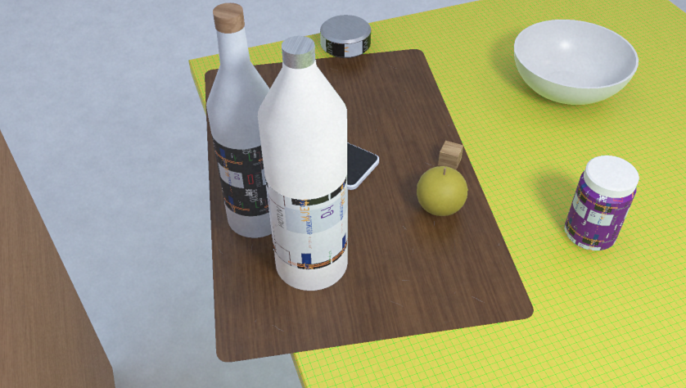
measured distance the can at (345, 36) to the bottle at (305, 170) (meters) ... 0.513
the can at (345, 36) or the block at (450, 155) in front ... block
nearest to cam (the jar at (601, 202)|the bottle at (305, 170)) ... bottle
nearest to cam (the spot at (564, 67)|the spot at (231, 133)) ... spot at (231, 133)
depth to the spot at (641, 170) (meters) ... 0.958
